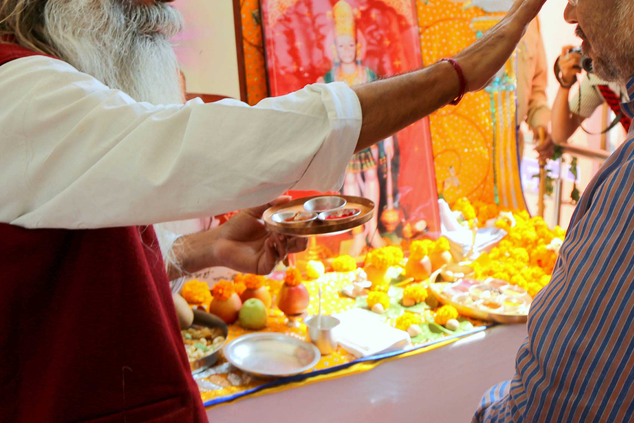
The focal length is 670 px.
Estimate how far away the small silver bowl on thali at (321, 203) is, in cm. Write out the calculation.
Edge pixels: (303, 207), (345, 199)
Physical size ~ 12.9 cm
Apparent size = sqrt((345 - 303)**2 + (207 - 199)**2) = 43 px
Distance = focal length * physical size / apparent size = 670 * 12.9 / 43 = 201.0 cm
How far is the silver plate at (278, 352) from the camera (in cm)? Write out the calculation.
Edge pixels: (223, 354), (320, 354)
Physical size ~ 36.4 cm
Apparent size = 320 - 223 = 97 px
Distance = focal length * physical size / apparent size = 670 * 36.4 / 97 = 251.4 cm
